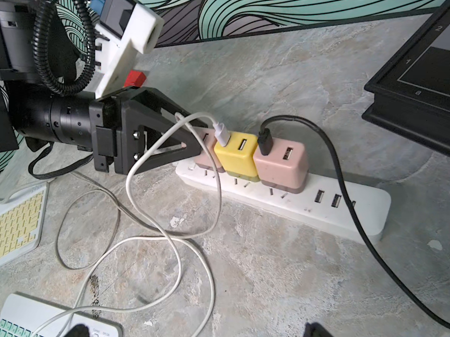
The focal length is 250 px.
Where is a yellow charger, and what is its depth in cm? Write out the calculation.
Pixel: (235, 154)
Endpoints: (234, 132), (237, 177)
Apparent size = sqrt((237 - 234)^2 + (177 - 132)^2) = 45 px
Physical size: about 4.6 cm
Distance = focal length * physical size / apparent size = 250 * 4.6 / 45 = 25.6 cm
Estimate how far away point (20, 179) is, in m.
0.581
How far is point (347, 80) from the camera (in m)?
0.290
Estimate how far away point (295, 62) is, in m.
0.337
